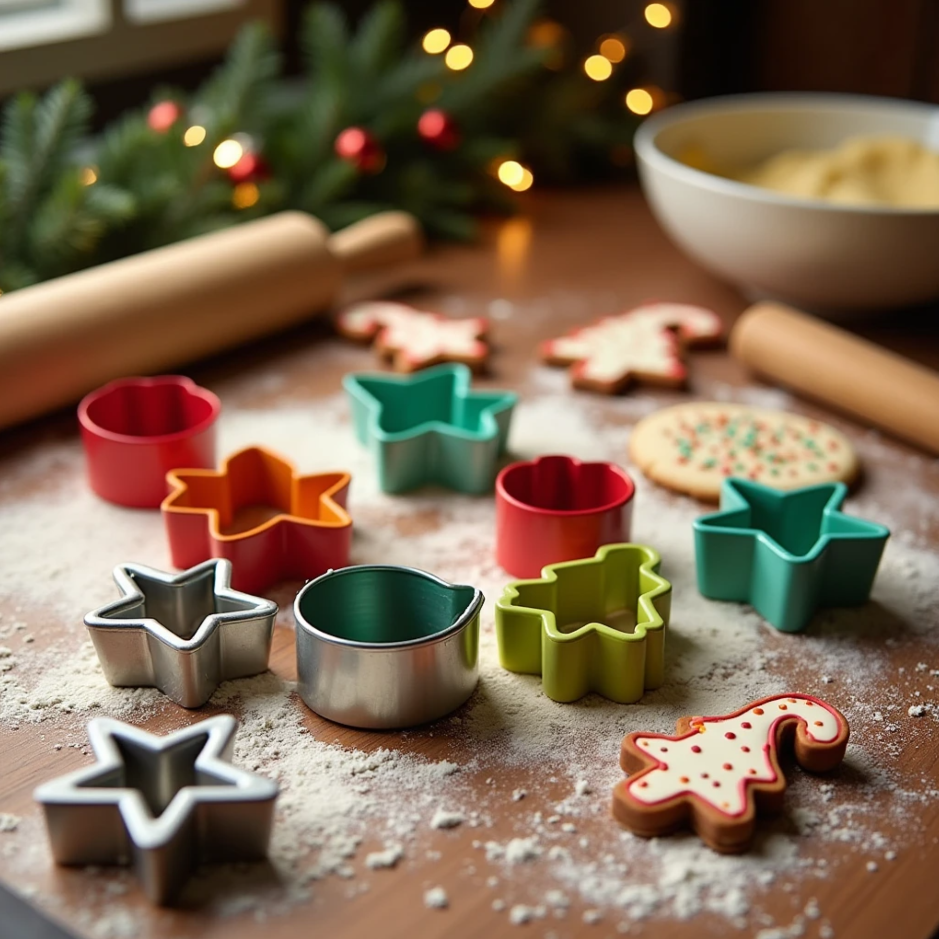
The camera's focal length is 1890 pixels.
the spot at (750, 113) observed depth:
95.4 cm
the cookie cutter @ (160, 805) distance to camera:
56.3 cm
sensor-to-round cookie with sprinkles @ (737, 448) distance:
74.5 cm
distant one of the decorated gingerbread cookie @ (724, 769), the orange star cookie cutter @ (259, 518):
the orange star cookie cutter
depth reading for the silver round cookie cutter @ (385, 645):
58.0 cm
